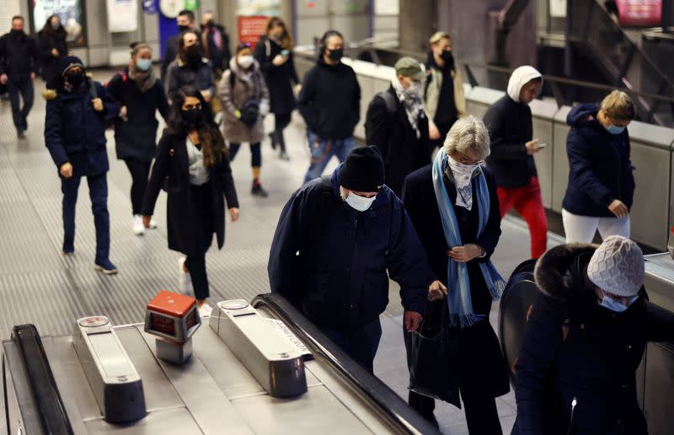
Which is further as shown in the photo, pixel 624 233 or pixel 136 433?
pixel 624 233

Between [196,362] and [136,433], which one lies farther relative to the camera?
[196,362]

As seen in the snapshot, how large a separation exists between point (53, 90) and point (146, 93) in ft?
3.78

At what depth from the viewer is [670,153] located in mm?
8344

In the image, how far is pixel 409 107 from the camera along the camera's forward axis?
292 inches

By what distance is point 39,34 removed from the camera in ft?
54.6

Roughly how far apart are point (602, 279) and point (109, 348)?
5.26 ft

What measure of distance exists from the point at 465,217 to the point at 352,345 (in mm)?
854

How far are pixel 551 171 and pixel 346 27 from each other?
16.7 metres

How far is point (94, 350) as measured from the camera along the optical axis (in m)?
3.07

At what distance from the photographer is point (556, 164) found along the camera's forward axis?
9.88m

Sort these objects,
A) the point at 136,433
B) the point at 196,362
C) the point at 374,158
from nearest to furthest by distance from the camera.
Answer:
the point at 136,433, the point at 196,362, the point at 374,158

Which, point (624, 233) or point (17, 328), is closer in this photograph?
point (17, 328)

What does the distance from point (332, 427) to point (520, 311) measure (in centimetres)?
240

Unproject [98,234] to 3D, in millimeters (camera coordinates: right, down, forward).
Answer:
(-1982, 143, 8234)

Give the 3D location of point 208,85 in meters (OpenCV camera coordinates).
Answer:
(-1.34, -1.37, 10.33)

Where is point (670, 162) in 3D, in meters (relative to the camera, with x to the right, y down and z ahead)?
(2.80, -0.46, 8.35)

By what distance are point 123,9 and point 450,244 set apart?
2019 centimetres

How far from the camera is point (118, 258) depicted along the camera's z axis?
28.9ft

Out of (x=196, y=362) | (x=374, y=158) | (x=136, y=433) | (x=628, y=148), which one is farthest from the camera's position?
(x=628, y=148)

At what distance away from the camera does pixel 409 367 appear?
4.95m

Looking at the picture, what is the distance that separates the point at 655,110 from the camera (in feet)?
29.6

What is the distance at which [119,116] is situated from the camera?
344 inches
